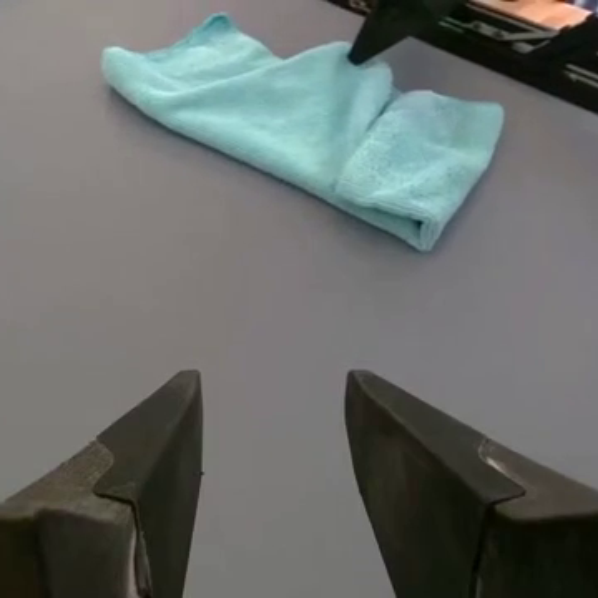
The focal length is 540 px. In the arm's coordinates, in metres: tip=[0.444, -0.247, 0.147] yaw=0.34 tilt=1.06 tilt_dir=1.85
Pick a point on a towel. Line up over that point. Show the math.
Towel: at (319, 123)
Where the gripper would land: (214, 580)
Offset right in the image ~ 0.074 m
Offset up in the image ~ 0.312 m
Image right, in the arm's axes = (cos(yaw), sin(yaw)) = (cos(0.34), sin(0.34)) = (0.943, 0.333)
Image up, in the arm's axes = (-sin(yaw), cos(yaw)) = (-0.333, 0.943)
Move = offset right * image right + offset up * image up = 0.074 * (0.943, 0.333) + 0.312 * (-0.333, 0.943) = (-0.034, 0.319) m
Target = tip + move = (0.444, -0.247) + (-0.034, 0.319) = (0.410, 0.072) m
Length of the move = sqrt((-0.034)**2 + 0.319**2) = 0.321 m
Already lined up (within 0.02 m)? 0.321 >= 0.02, so no
